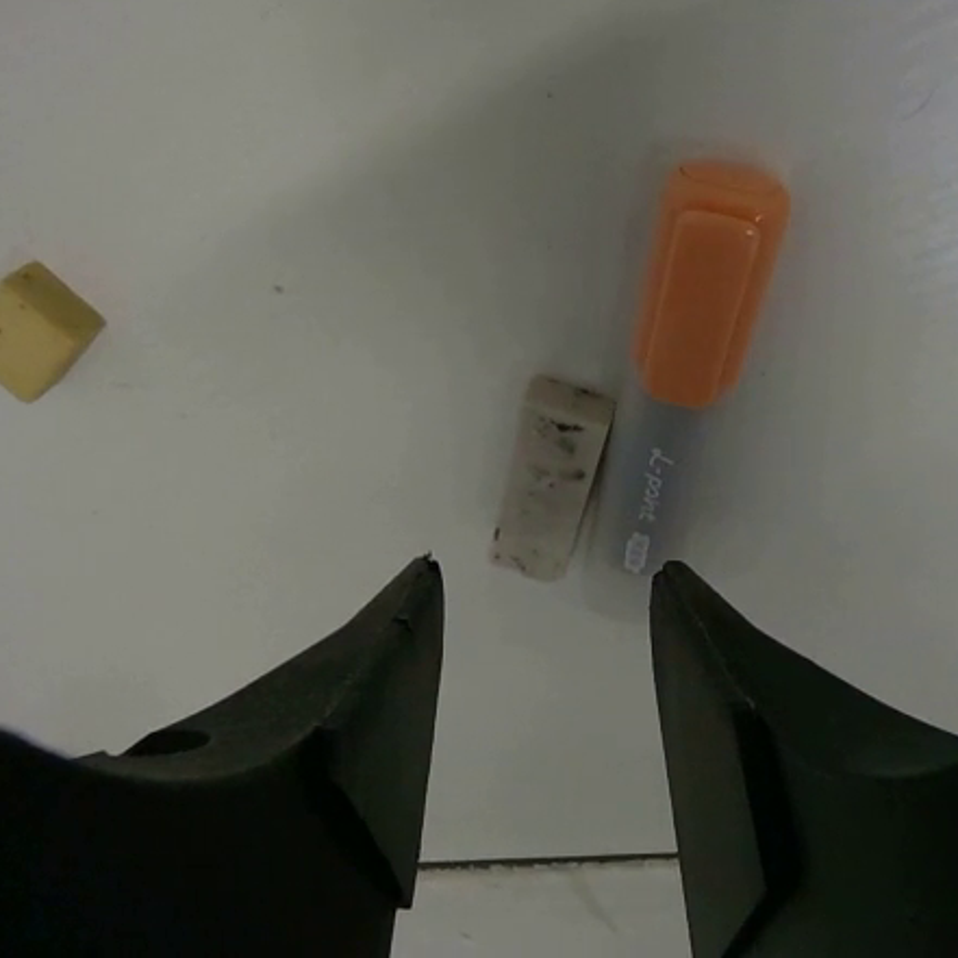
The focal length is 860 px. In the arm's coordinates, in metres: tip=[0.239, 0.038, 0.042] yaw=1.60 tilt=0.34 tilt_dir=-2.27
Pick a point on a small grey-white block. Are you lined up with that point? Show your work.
Small grey-white block: at (563, 420)
Spot straight below the gripper: (605, 420)
Offset right in the image ~ -0.009 m
Offset up in the image ~ -0.001 m
Image right, in the arm's axes = (cos(yaw), sin(yaw)) = (cos(1.60), sin(1.60)) = (-0.029, 1.000)
Image up, in the arm's axes = (-sin(yaw), cos(yaw)) = (-1.000, -0.029)
Move = offset right * image right + offset up * image up = -0.009 * (-0.029, 1.000) + (-0.001) * (-1.000, -0.029) = (0.001, -0.009) m
New position = tip + move = (0.239, 0.038) + (0.001, -0.009) = (0.240, 0.029) m
Distance to move = sqrt(0.001**2 + (-0.009)**2) = 0.009 m
Lined up (within 0.02 m)? 0.009 < 0.02, so yes
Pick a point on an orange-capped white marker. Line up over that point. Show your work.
Orange-capped white marker: at (724, 220)
Spot straight below the gripper: (605, 420)
Offset right in the image ~ 0.021 m
Offset up in the image ~ 0.049 m
Image right, in the arm's axes = (cos(yaw), sin(yaw)) = (cos(1.60), sin(1.60)) = (-0.029, 1.000)
Image up, in the arm's axes = (-sin(yaw), cos(yaw)) = (-1.000, -0.029)
Move = offset right * image right + offset up * image up = 0.021 * (-0.029, 1.000) + 0.049 * (-1.000, -0.029) = (-0.050, 0.020) m
New position = tip + move = (0.239, 0.038) + (-0.050, 0.020) = (0.189, 0.058) m
Distance to move = sqrt((-0.050)**2 + 0.020**2) = 0.054 m
Lined up already (within 0.02 m)? 0.054 >= 0.02, so no
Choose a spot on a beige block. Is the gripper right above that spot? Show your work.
Beige block: at (33, 329)
Spot straight below the gripper: (605, 420)
Offset right in the image ~ -0.142 m
Offset up in the image ~ 0.006 m
Image right, in the arm's axes = (cos(yaw), sin(yaw)) = (cos(1.60), sin(1.60)) = (-0.029, 1.000)
Image up, in the arm's axes = (-sin(yaw), cos(yaw)) = (-1.000, -0.029)
Move = offset right * image right + offset up * image up = -0.142 * (-0.029, 1.000) + 0.006 * (-1.000, -0.029) = (-0.002, -0.142) m
New position = tip + move = (0.239, 0.038) + (-0.002, -0.142) = (0.237, -0.104) m
Distance to move = sqrt((-0.002)**2 + (-0.142)**2) = 0.142 m
Lined up (within 0.02 m)? 0.142 >= 0.02, so no
